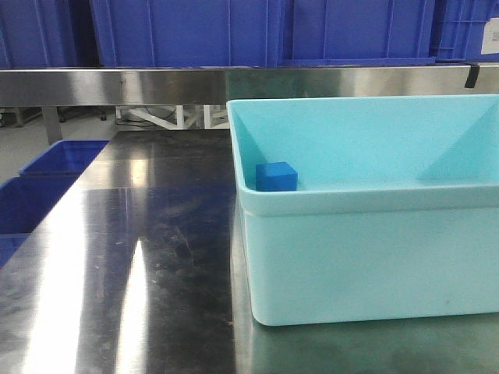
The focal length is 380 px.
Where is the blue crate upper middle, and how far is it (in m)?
(126, 33), 0.680 m
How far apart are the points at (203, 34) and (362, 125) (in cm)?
38.7
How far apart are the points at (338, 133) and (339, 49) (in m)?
0.455
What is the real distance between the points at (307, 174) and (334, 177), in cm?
3.3
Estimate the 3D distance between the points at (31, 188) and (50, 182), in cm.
5.2
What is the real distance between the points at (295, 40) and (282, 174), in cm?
50.6
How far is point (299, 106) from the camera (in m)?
0.427
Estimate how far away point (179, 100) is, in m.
0.646
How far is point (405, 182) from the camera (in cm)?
46.1
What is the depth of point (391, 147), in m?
0.450
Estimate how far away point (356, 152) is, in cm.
44.7
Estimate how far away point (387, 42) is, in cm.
82.4
